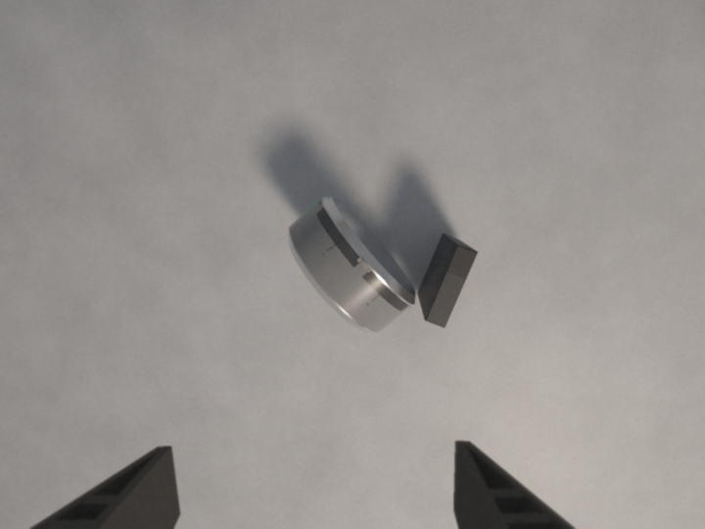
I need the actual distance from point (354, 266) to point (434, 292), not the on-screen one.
Roughly 5.4 centimetres.

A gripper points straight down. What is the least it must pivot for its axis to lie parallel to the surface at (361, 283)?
Roughly 79°.

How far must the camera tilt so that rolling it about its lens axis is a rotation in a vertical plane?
Roughly 79°.

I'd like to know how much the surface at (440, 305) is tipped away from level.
Roughly 0°.

